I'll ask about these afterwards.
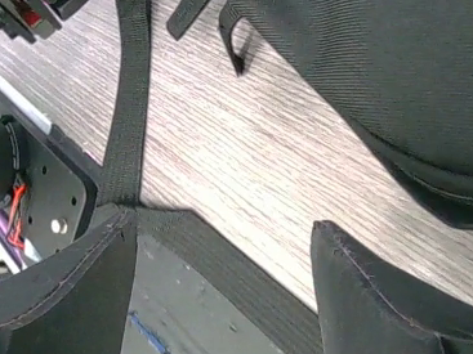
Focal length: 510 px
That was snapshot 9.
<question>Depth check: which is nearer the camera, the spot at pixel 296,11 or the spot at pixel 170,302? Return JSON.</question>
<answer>{"result": "spot at pixel 296,11"}</answer>
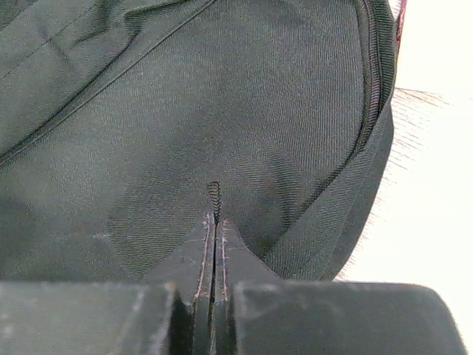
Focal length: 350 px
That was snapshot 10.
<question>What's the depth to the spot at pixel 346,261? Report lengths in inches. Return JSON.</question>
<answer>{"result_in": 8.7}</answer>
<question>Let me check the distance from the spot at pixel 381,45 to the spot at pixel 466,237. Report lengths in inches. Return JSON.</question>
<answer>{"result_in": 5.2}</answer>
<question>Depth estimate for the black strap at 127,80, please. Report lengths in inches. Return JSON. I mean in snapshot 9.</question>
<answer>{"result_in": 11.5}</answer>
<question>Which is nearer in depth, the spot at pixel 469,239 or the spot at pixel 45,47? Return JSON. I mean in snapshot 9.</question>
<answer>{"result": "spot at pixel 469,239"}</answer>
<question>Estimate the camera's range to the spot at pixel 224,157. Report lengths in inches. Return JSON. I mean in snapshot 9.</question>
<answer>{"result_in": 9.7}</answer>
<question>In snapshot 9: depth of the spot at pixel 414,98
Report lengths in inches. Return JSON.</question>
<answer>{"result_in": 6.3}</answer>
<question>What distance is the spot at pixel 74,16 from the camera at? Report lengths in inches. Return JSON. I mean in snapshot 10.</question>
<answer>{"result_in": 9.5}</answer>
